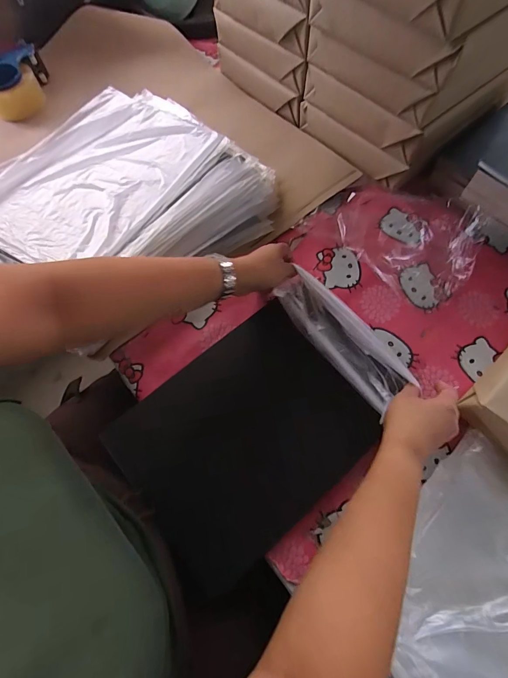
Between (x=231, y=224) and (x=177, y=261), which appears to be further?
(x=231, y=224)

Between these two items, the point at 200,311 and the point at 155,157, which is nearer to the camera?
the point at 200,311

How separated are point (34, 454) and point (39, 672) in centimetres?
12.4

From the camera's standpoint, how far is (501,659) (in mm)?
338

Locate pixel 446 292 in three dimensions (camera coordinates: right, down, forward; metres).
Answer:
(0.306, -0.073, 0.541)

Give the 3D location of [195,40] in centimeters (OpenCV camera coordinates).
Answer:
(-14.5, -74.0, 84.3)

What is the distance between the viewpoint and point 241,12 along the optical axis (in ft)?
2.125

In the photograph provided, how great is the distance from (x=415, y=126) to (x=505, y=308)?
0.319 meters

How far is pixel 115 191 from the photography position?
1.840ft

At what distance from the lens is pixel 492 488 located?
15.49 inches

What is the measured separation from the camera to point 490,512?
389 millimetres

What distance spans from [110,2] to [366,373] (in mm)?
1036

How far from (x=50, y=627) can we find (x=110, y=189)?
573 mm

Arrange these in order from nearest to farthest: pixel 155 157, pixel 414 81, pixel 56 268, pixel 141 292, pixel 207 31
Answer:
1. pixel 56 268
2. pixel 141 292
3. pixel 414 81
4. pixel 155 157
5. pixel 207 31

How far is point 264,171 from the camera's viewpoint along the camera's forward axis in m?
0.600

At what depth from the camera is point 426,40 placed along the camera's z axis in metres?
0.435

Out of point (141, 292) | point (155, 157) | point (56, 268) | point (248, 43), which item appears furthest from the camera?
point (248, 43)

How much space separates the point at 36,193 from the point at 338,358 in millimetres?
551

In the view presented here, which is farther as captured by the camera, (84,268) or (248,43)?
(248,43)

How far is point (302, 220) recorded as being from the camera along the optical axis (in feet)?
2.002

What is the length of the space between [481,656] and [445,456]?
0.197m

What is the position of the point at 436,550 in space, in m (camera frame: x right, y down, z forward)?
(0.204, 0.236, 0.381)

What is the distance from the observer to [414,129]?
0.535 meters
